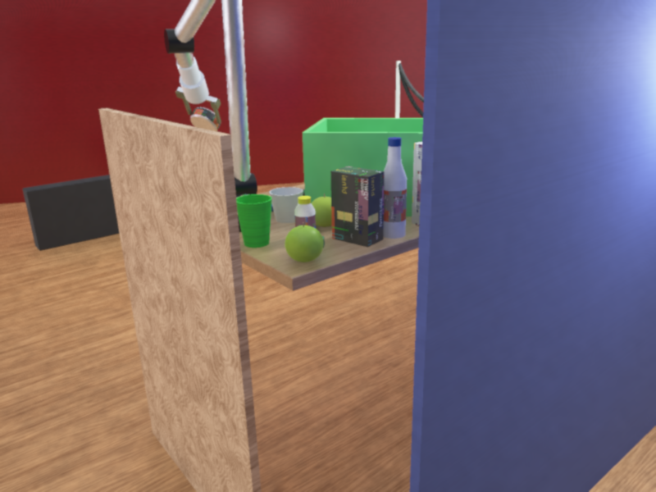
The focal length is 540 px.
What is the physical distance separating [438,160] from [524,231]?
0.271m

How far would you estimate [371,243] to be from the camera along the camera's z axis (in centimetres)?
123.6

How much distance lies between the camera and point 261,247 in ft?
4.082

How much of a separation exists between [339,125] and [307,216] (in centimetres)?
52.5

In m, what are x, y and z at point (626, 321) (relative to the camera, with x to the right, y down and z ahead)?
(0.711, 0.179, 1.289)

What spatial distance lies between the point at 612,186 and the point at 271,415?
1230 millimetres

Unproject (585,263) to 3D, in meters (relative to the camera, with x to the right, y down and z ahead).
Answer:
(0.508, 0.035, 1.068)

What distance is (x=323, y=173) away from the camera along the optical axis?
144.2 cm

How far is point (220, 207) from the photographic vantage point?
946mm

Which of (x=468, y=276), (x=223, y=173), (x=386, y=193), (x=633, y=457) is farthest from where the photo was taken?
(x=633, y=457)

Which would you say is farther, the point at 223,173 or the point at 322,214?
the point at 322,214

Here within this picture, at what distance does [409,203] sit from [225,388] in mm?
664

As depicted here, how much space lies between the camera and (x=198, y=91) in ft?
4.701

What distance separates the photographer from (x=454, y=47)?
67.5cm

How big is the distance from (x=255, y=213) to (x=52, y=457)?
104.5 centimetres

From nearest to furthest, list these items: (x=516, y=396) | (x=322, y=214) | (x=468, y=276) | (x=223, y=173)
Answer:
(x=468, y=276) → (x=223, y=173) → (x=516, y=396) → (x=322, y=214)

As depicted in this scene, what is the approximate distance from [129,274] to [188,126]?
63.6 centimetres

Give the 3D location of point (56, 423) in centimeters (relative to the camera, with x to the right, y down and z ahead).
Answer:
(-88.5, 57.8, 176.0)

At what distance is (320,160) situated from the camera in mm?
1431

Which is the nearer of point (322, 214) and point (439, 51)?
point (439, 51)

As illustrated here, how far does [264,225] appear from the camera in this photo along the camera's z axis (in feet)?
4.025

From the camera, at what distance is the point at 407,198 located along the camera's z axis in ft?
4.675

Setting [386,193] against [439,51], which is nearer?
[439,51]
